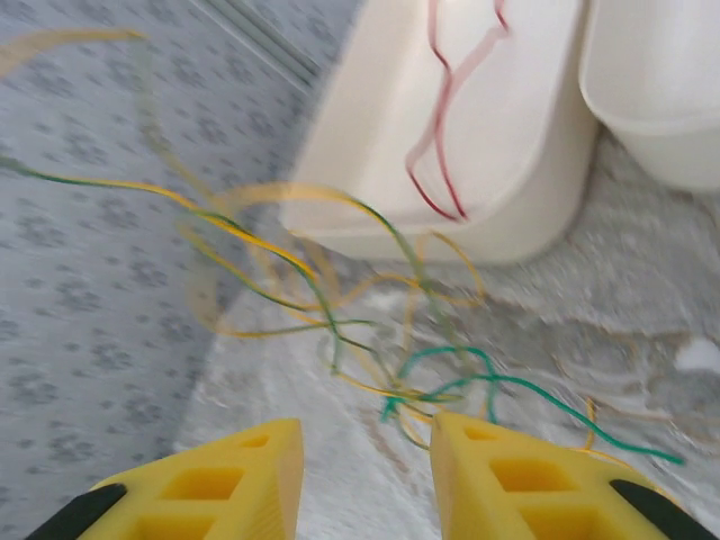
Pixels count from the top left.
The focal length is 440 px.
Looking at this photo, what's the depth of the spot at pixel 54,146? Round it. 53 centimeters
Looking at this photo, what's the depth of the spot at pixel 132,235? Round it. 58 centimeters
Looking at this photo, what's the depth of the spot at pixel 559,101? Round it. 23 centimeters
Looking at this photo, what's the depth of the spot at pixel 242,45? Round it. 69 centimeters
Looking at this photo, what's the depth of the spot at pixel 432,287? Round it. 35 centimeters
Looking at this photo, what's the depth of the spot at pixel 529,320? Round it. 28 centimeters
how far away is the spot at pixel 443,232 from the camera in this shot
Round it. 26 centimeters
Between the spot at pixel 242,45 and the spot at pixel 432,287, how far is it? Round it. 56 centimeters
